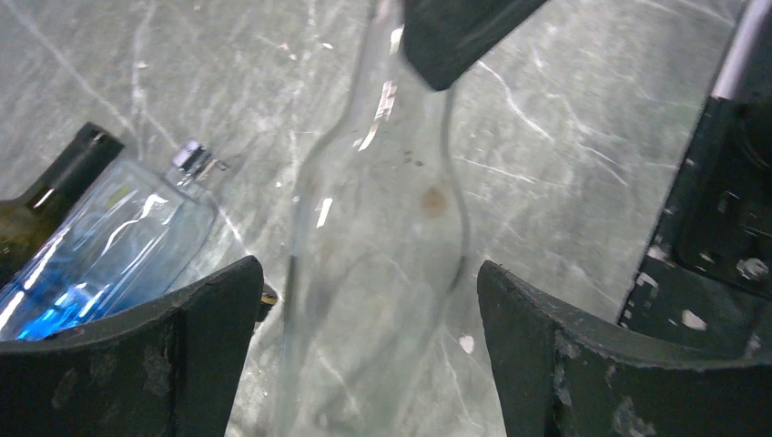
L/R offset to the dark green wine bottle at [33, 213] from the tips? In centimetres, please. Left 24.8 centimetres
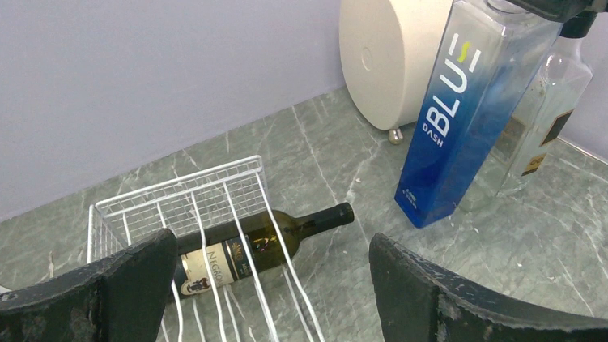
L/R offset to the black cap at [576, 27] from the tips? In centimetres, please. Right 30.8 centimetres
